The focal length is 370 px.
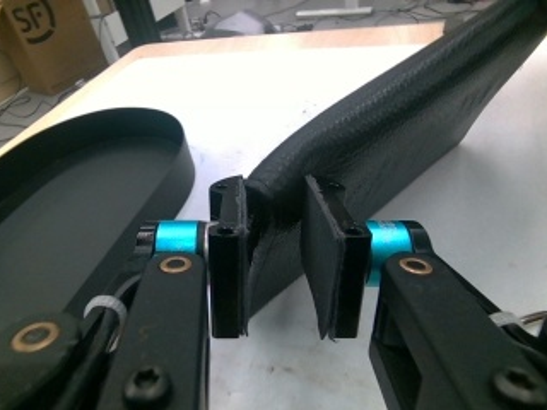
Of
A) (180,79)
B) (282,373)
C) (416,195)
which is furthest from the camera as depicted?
(180,79)

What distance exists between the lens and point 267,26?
185.0 centimetres

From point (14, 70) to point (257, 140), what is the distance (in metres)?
2.67

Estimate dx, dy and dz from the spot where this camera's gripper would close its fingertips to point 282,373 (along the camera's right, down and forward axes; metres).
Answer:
(0.004, 0.063, 0.042)

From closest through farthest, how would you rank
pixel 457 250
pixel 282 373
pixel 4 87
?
pixel 282 373 → pixel 457 250 → pixel 4 87

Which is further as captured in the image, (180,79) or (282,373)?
(180,79)

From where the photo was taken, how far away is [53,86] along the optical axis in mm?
2148

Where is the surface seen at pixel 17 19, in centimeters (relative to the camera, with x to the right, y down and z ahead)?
(-138.8, -100.9, 188.5)

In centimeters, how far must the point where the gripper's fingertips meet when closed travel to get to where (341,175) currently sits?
3.7

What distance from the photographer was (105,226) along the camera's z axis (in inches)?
9.44

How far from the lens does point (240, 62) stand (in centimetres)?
42.4

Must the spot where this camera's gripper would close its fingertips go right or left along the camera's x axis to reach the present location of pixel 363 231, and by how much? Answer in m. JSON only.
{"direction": "right", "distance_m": 0.019}

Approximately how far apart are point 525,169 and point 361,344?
0.15 metres

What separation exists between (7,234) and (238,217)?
24.5 centimetres

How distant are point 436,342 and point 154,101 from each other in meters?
0.38

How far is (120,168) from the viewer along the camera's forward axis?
0.29m

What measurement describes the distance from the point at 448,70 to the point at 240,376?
15.5cm

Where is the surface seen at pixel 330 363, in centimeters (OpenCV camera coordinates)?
(2.4, 6.6, 15.7)

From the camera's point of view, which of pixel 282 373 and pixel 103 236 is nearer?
pixel 282 373

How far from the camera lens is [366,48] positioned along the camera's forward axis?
0.40 m

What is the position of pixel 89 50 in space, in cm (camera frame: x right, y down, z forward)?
(-116.3, -98.0, 224.3)

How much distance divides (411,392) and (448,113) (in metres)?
0.15

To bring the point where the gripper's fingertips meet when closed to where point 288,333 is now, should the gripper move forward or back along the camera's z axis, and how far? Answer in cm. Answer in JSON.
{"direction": "forward", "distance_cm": 5.5}

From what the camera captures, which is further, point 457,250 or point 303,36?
point 303,36

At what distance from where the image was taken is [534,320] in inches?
6.34

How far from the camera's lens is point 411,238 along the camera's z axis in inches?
3.38

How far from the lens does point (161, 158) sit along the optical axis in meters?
0.29
